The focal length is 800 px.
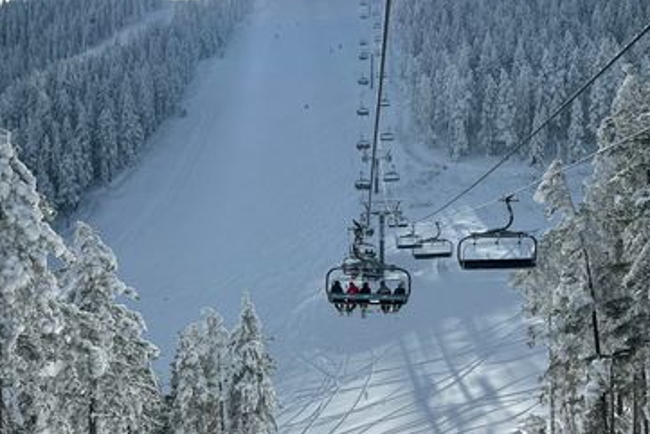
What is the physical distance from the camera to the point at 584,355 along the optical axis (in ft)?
91.0

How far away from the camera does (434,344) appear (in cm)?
6540

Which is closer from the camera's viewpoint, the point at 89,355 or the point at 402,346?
the point at 89,355

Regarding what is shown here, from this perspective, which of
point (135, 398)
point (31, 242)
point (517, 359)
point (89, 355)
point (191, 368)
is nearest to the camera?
point (31, 242)

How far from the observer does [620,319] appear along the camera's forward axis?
84.9ft

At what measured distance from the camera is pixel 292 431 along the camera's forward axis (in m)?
55.3

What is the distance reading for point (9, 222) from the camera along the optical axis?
15921mm

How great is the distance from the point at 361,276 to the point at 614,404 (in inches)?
480

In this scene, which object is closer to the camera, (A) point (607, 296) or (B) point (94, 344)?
(B) point (94, 344)

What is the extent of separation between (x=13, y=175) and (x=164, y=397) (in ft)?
63.0

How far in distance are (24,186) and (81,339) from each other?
559 centimetres

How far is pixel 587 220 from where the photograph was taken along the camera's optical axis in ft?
89.6

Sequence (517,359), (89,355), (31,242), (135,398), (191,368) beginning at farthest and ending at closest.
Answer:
(517,359) > (191,368) > (135,398) > (89,355) > (31,242)

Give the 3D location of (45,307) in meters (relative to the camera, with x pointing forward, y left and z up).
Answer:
(16.25, 5.83, -1.88)

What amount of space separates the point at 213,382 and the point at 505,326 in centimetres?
4070

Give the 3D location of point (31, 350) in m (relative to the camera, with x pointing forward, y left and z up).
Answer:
(16.87, 6.40, -2.90)

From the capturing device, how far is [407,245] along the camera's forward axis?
21523mm

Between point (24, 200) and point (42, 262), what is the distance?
132 centimetres

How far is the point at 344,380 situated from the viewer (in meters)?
62.0

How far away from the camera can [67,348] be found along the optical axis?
20456mm

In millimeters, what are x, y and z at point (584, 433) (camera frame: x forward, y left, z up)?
(26604, -8665, -7248)

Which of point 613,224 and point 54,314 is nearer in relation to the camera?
point 54,314

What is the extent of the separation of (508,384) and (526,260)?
137 ft
